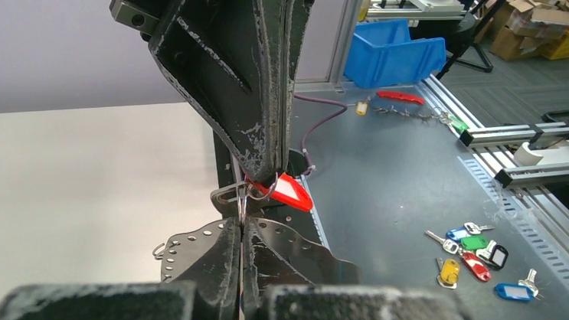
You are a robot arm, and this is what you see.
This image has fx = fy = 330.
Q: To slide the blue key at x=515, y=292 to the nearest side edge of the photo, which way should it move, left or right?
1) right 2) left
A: 1)
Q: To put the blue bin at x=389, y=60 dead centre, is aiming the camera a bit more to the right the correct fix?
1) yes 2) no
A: 1)
